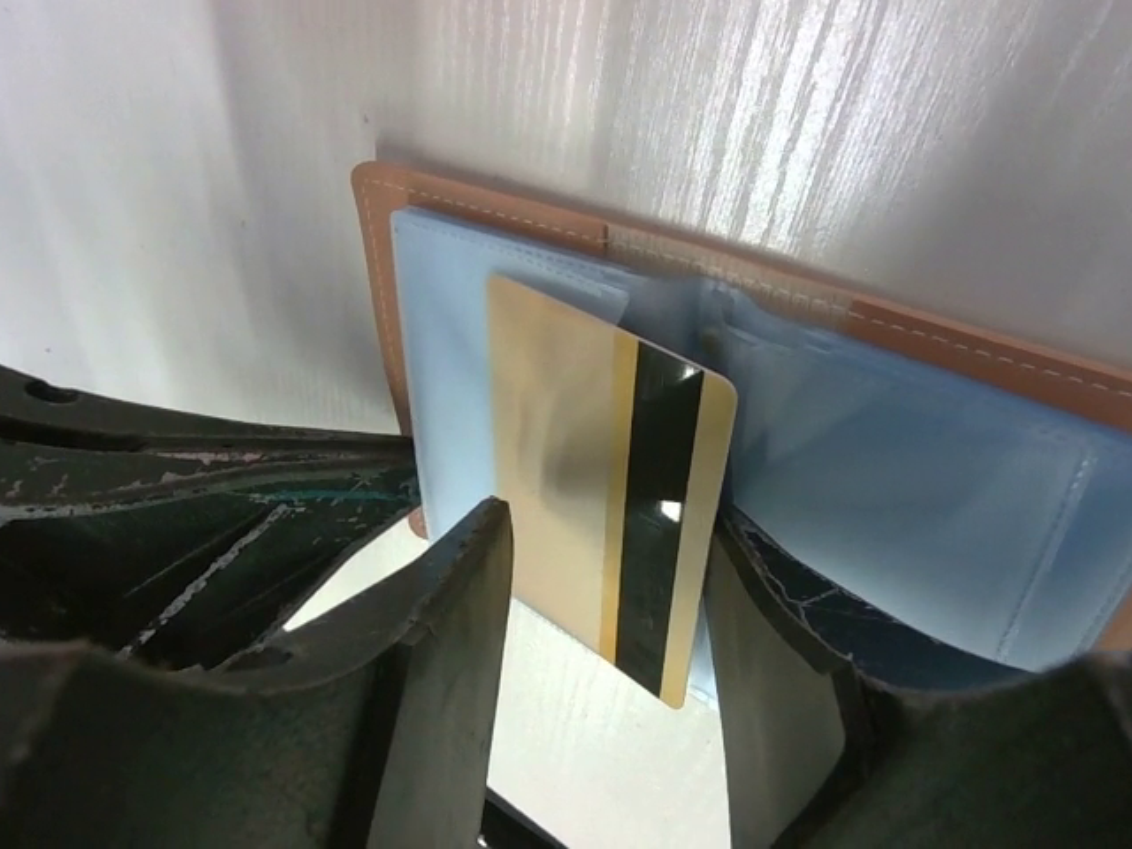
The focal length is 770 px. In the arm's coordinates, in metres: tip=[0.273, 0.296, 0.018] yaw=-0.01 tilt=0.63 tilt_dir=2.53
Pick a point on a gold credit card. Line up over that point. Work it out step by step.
Gold credit card: at (614, 414)
Where the gripper would land: (605, 513)
Gap right in the image ≈ 0.003 m
Gap up in the image ≈ 0.023 m
Image right, in the arm's axes = (cos(yaw), sin(yaw)) = (cos(-0.01), sin(-0.01)) = (1.000, -0.010)
Image up, in the arm's axes = (-sin(yaw), cos(yaw)) = (0.010, 1.000)
Move = gap right × image right + gap up × image up = 0.003 × (1.000, -0.010) + 0.023 × (0.010, 1.000) = (0.003, 0.023) m
Goal = tip + move = (0.273, 0.296) + (0.003, 0.023) = (0.276, 0.319) m
Length of the move = √(0.003² + 0.023²) = 0.023 m
Lined up to begin with (within 0.02 m)? 0.023 ≥ 0.02, so no
